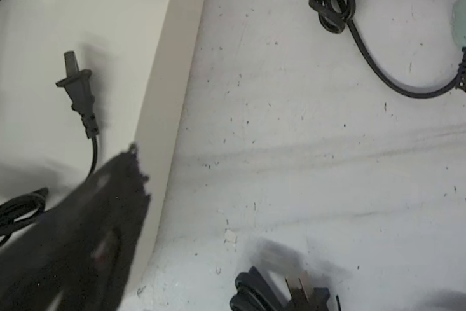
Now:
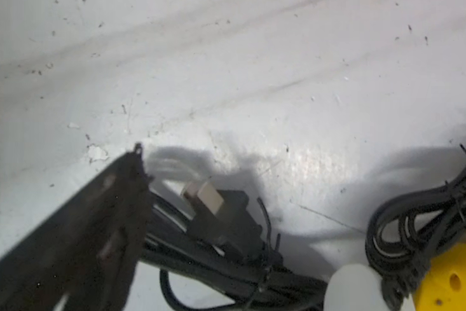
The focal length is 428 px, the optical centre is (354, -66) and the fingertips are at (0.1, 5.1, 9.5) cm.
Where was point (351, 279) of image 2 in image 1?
out of view
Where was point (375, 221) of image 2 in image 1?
out of view
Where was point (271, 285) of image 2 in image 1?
out of view
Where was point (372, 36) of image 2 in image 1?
[427, 189]
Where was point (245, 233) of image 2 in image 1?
out of view
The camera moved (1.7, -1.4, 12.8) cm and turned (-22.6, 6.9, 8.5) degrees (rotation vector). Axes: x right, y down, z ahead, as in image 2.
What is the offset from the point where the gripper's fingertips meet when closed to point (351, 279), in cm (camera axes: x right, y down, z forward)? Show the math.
Match in image 1: out of view, so can't triangulate
Estimated depth ≈ 16.9 cm
Right of the camera ≈ -0.1 cm
Down from the camera ≈ 12.8 cm
Offset = (right, down, depth) - fingertips = (-0.1, 12.8, 16.9) - (0.1, 5.1, 9.5) = (-0.2, 7.7, 7.4) cm
Is that point where the fingertips would close? no
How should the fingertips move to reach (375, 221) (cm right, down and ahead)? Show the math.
Match in image 1: out of view, so can't triangulate
Estimated depth ≈ 18.2 cm
Right of the camera ≈ 0.9 cm
Down from the camera ≈ 11.4 cm
Offset = (right, down, depth) - fingertips = (0.9, 11.4, 18.2) - (0.1, 5.1, 9.5) = (0.8, 6.3, 8.7) cm
Is that point where the fingertips would close? no
